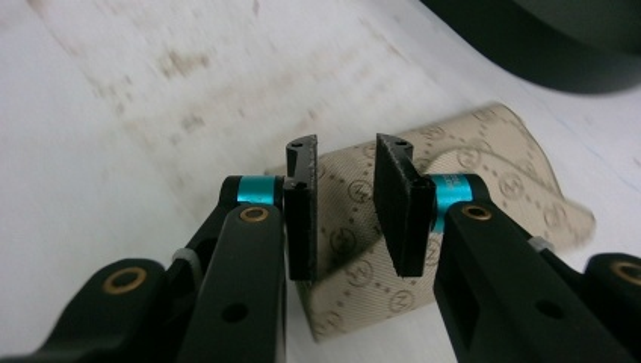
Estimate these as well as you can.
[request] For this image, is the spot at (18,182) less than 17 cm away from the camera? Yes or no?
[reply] Yes.
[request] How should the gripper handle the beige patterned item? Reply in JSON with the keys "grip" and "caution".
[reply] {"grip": "pinch a raised fold or edge gently between the two fingers", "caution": "it looks thin and flexible, so avoid pressing hard into the table"}
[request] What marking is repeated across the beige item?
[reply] Small circled letter-like logos
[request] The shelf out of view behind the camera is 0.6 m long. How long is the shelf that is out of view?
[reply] 0.6 m
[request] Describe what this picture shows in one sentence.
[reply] A black two-fingered gripper with teal bands is positioned over a beige, logo-patterned item lying on a smudged white surface, with part of a dark object at the top right.
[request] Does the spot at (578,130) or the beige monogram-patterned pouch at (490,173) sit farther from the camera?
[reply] spot at (578,130)
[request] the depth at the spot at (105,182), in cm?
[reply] 12.7
